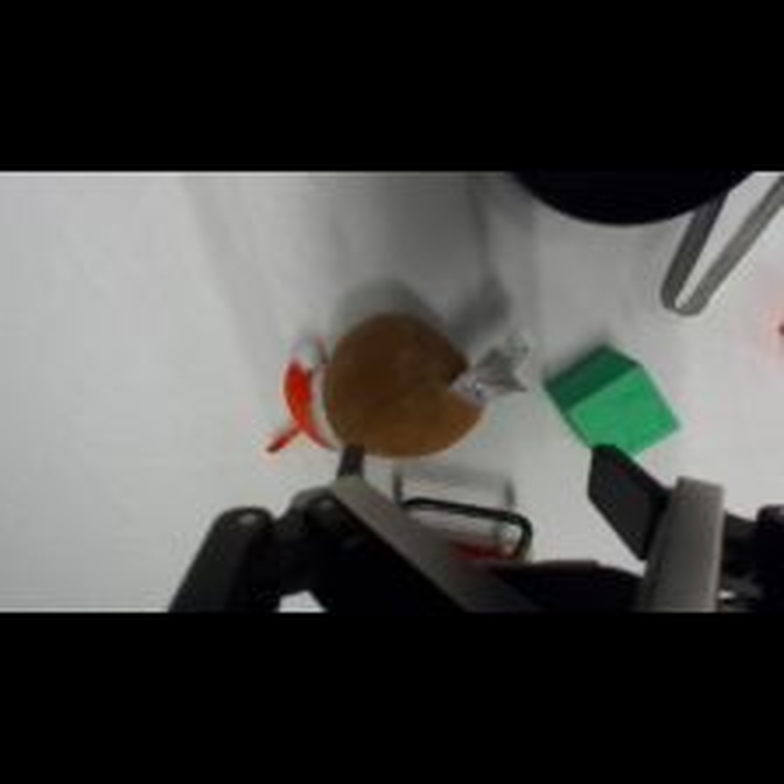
Q1. Is the breadth of the green cube smaller than 3 cm? Answer yes or no.
A1. no

Q2. What's the spatial distance between the potato at column 400, row 383 and the green cube at column 610, row 397, in cm? Digits only.
A2. 14.2

Q3. The green cube, length end to end, in cm? Digits only.
A3. 7.8

Q4. what depth is the green cube at
Measure in cm. Digits only.
A4. 28.0

